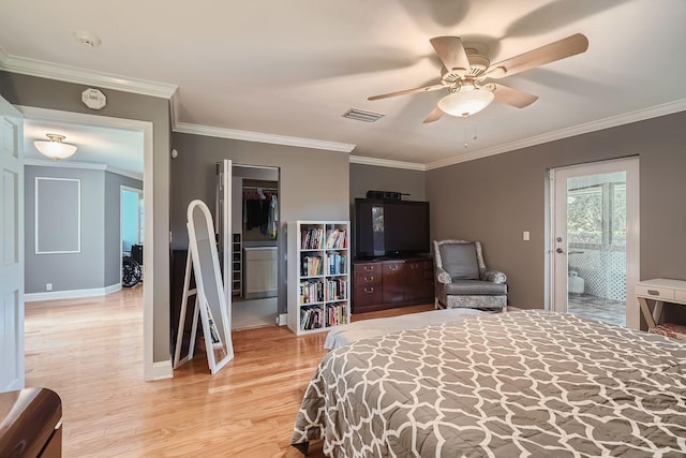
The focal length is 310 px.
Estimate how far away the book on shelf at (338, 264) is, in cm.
393.4
